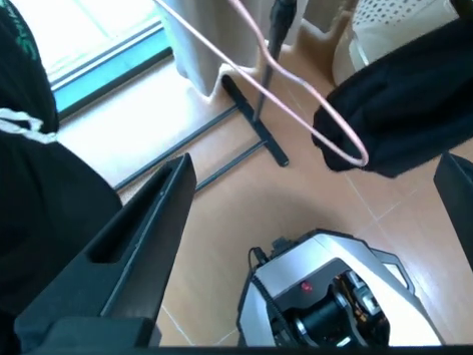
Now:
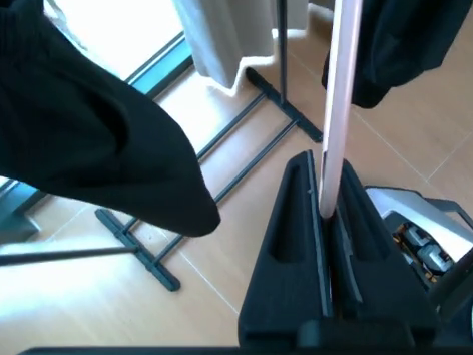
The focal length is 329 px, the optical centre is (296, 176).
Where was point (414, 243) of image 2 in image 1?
[352, 283]
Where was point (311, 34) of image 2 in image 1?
[297, 50]
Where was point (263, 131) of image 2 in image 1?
[229, 144]
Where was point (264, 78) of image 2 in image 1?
[240, 91]
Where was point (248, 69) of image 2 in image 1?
[225, 76]
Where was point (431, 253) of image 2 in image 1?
[365, 296]
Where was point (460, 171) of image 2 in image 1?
[408, 216]
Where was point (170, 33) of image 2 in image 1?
[148, 22]
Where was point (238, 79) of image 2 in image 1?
[215, 88]
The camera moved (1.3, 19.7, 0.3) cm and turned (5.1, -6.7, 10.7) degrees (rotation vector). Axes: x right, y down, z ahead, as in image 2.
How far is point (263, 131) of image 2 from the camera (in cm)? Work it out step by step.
In image 1: (229, 144)
Lens distortion: small
Without the rotation = (229, 144) rotated by (-5.1, 6.7, -10.7) degrees = (266, 183)
Disparity in y = 183 - 131 = 52 px
Pixels from centre = 183 - 176 = 7 px
Depth = (focal length * move down - pixels from centre * move ahead) / disparity = (329 * 19.7 - 7 * 0.3) / 52 = (6481.3 - 2.1) / 52 = 6479.2 / 52 = 124.6 cm
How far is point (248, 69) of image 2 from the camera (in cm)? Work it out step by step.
In image 1: (225, 76)
Lens distortion: small
Without the rotation = (225, 76) rotated by (-5.1, 6.7, -10.7) degrees = (251, 119)
Disparity in y = 119 - 69 = 50 px
Pixels from centre = 119 - 176 = -57 px
Depth = (focal length * move down - pixels from centre * move ahead) / disparity = (329 * 19.7 - (-57) * 0.3) / 50 = (6481.3 - (-17.1)) / 50 = 6498.4 / 50 = 130.0 cm
